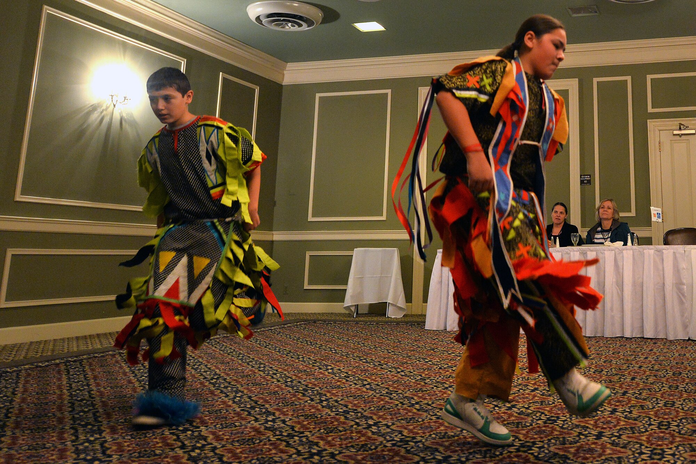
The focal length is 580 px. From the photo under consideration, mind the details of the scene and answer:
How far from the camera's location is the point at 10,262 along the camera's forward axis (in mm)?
4379

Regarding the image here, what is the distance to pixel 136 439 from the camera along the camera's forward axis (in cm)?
168

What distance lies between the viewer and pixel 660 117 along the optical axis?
6.32 m

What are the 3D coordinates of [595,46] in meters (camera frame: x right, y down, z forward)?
(2.76, -2.08, 6.48)

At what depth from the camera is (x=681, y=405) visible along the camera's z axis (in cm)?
216

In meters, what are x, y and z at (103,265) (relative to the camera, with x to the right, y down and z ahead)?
(-2.15, 0.29, 5.09)

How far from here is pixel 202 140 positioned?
1993 millimetres

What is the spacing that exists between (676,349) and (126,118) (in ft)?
15.9

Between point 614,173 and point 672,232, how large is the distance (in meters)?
1.29

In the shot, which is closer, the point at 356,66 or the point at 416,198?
the point at 416,198

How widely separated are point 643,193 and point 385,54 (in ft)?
11.0

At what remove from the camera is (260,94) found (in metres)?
7.10

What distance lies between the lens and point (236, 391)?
7.93ft

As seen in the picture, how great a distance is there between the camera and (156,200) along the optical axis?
2123 millimetres

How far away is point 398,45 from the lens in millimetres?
6727

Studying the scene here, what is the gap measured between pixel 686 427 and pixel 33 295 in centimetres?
445

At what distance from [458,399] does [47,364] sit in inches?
99.4

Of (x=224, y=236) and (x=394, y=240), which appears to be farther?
(x=394, y=240)

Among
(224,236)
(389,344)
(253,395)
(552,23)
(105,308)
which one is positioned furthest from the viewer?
(105,308)

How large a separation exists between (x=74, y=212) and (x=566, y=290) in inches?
176

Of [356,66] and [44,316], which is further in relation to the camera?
[356,66]

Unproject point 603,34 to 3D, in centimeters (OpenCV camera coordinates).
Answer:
(274, -212, 620)

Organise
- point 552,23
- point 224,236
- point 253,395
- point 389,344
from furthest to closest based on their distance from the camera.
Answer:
point 389,344
point 253,395
point 224,236
point 552,23
